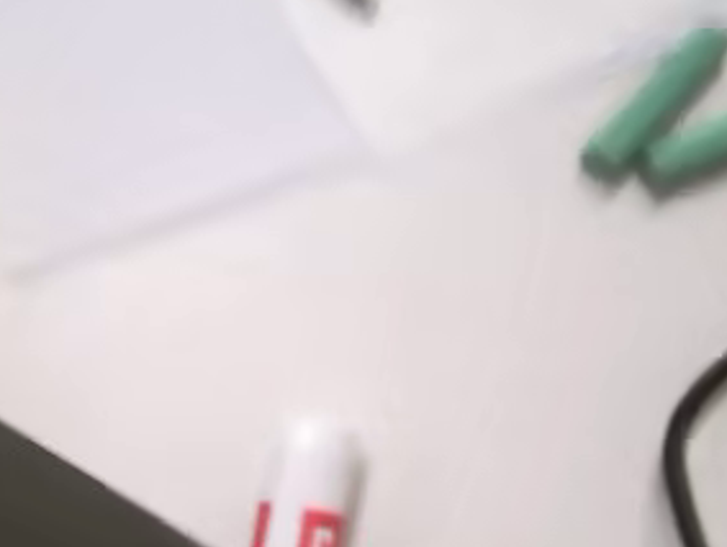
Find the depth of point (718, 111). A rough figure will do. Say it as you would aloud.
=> twenty-one centimetres
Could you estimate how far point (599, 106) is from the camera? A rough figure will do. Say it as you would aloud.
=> twenty-one centimetres
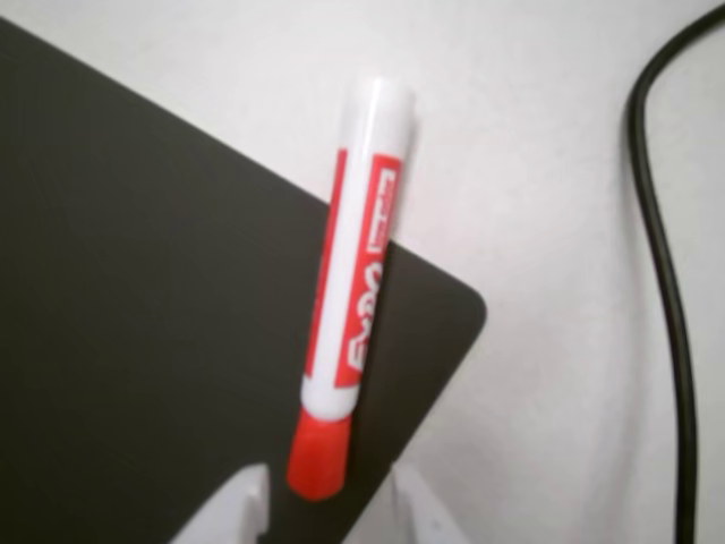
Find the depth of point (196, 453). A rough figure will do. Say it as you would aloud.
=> twelve centimetres
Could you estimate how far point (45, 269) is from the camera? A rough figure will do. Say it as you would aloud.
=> twelve centimetres
